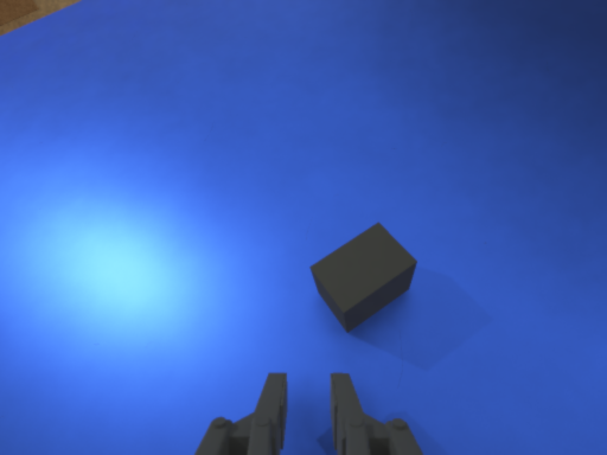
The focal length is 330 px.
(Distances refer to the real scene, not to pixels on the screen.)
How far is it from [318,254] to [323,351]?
0.062m

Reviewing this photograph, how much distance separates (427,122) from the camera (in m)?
0.267

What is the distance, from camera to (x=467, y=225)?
21.3 cm

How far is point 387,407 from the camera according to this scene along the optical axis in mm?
167

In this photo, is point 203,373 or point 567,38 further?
point 567,38

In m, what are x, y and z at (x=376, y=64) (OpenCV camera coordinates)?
(0.071, -0.159, 0.319)

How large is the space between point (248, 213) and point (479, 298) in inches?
6.39

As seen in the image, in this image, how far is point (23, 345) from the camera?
8.60 inches

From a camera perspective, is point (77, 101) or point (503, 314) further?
point (77, 101)

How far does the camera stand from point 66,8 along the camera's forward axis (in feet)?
1.734

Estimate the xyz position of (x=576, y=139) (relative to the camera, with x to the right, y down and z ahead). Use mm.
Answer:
(196, -63, 235)

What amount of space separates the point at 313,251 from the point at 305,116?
0.454 feet

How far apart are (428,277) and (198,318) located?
0.478 feet

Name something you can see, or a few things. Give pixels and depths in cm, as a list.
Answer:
- block (363, 275): 16.6 cm

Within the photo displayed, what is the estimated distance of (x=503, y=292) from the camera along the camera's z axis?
18.7cm

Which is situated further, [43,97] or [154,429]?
[43,97]

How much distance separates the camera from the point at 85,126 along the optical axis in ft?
1.126

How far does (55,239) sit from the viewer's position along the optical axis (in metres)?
0.264
